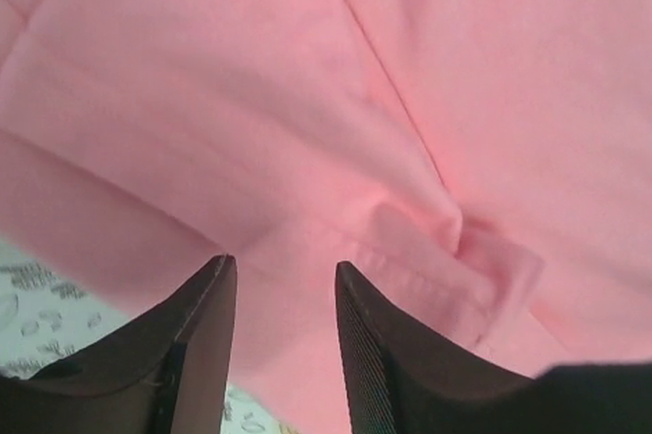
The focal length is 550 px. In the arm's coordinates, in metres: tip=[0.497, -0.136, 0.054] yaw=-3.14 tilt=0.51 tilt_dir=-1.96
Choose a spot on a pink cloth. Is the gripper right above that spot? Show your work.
Pink cloth: pixel (427, 75)
Spot straight below the gripper: (261, 221)
Gap right in the picture ≈ 0.055 m
Gap up in the picture ≈ 0.045 m
Picture right, in the arm's axes = (cos(yaw), sin(yaw)) = (cos(-3.14), sin(-3.14)) = (-1.000, -0.002)
Picture up, in the arm's axes = (-sin(yaw), cos(yaw)) = (0.002, -1.000)
Move = gap right × picture right + gap up × picture up = 0.055 × (-1.000, -0.002) + 0.045 × (0.002, -1.000) = (-0.055, -0.045) m
New position = tip + move = (0.497, -0.136) + (-0.055, -0.045) = (0.442, -0.181) m
Distance to move = √((-0.055)² + (-0.045)²) = 0.071 m
Lined up (within 0.02 m)? 0.071 ≥ 0.02, so no
